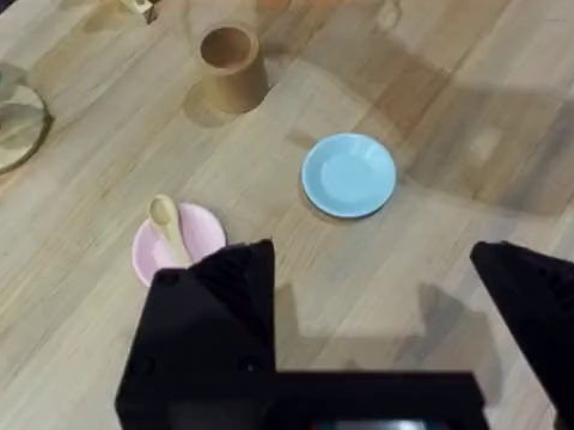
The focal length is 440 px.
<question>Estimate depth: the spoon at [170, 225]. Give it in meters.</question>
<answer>0.362 meters.</answer>
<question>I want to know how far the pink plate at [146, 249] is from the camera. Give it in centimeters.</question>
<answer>36.5 centimeters.</answer>
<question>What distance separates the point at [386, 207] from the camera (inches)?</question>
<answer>14.7 inches.</answer>
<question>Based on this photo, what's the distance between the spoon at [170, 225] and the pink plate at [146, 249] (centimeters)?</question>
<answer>3.0 centimeters.</answer>
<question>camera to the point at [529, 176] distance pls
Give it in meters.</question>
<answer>0.375 meters.</answer>
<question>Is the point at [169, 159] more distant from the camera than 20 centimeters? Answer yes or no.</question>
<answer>Yes.</answer>
